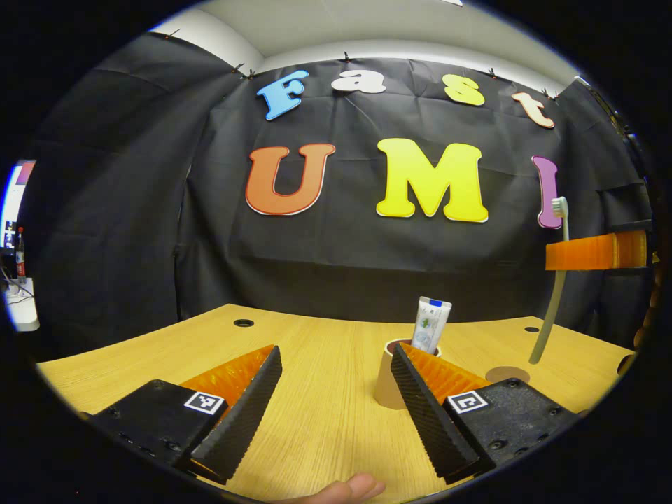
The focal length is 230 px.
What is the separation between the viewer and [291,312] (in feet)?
2.16

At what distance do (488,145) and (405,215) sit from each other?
0.46 m

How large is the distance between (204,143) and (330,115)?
1.621 ft

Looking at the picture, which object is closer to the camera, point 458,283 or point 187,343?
point 187,343

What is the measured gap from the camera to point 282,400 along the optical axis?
231 millimetres

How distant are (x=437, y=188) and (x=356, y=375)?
23.11 inches

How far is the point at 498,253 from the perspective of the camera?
21.98 inches

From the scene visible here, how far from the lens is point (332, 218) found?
64.8cm

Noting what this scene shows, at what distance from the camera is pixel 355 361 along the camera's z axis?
368mm

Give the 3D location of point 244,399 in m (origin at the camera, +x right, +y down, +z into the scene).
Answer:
(-0.040, 0.072, 0.071)

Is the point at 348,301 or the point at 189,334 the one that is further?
the point at 348,301

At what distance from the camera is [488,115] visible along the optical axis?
0.57 meters

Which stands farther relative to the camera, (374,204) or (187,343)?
(374,204)

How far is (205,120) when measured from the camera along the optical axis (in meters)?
0.65

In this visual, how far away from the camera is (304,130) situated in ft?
2.28

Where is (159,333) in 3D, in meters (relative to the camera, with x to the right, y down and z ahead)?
(-0.379, 0.194, 0.337)

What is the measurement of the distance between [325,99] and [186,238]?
2.584ft
